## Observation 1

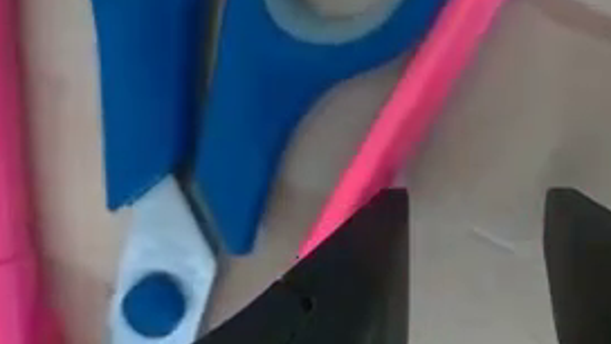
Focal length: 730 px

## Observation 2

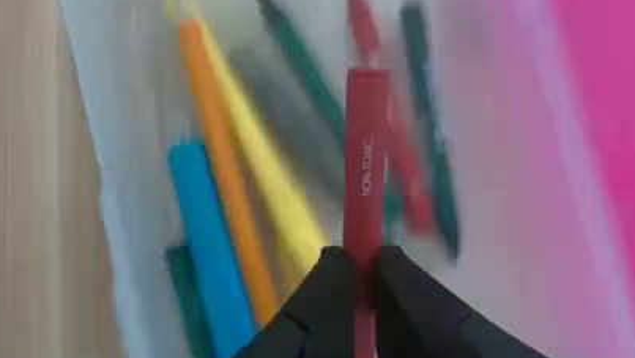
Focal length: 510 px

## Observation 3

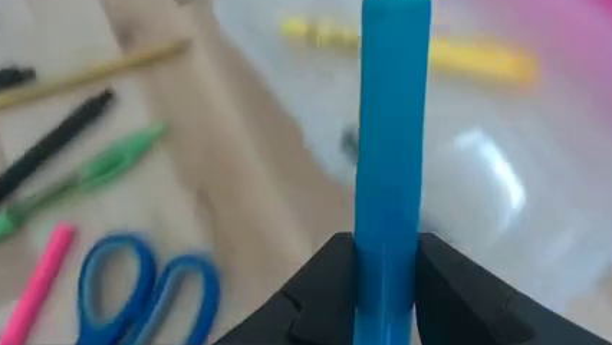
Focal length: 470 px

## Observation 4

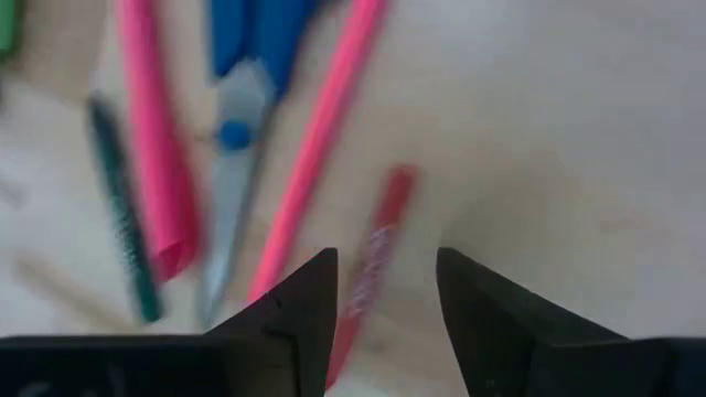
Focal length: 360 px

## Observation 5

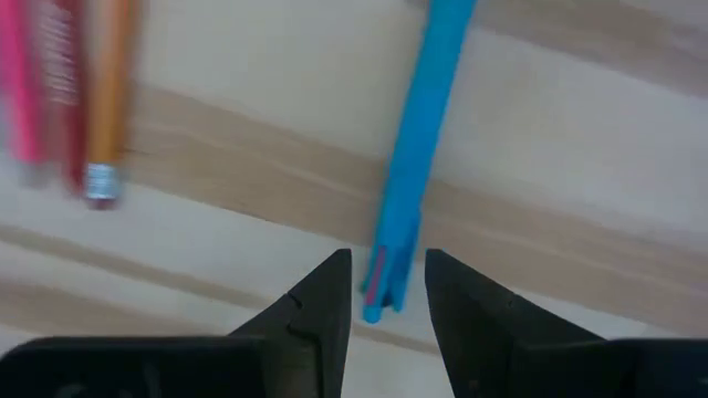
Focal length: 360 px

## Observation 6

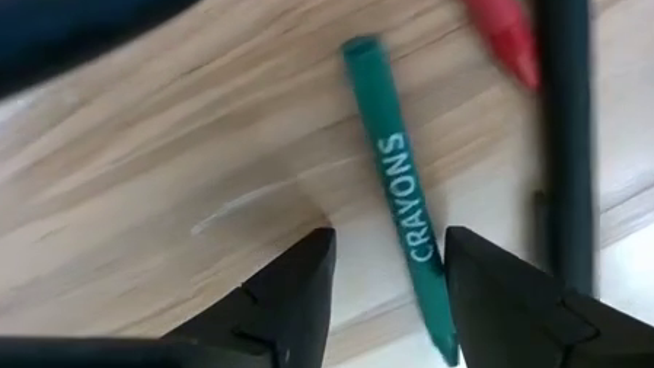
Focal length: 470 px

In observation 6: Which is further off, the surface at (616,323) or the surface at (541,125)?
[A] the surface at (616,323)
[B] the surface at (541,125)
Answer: B
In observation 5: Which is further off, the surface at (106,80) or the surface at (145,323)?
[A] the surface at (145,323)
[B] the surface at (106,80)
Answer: A
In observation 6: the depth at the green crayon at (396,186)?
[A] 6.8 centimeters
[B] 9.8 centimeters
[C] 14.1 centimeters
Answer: B
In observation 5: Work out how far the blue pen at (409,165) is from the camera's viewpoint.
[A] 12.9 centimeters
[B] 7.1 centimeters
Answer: A
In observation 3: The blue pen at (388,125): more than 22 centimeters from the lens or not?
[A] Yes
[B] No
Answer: B
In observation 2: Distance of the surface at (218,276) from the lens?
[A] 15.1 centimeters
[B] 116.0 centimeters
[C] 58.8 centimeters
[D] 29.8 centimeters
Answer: A
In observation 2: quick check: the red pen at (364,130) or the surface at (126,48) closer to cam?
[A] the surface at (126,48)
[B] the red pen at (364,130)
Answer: B
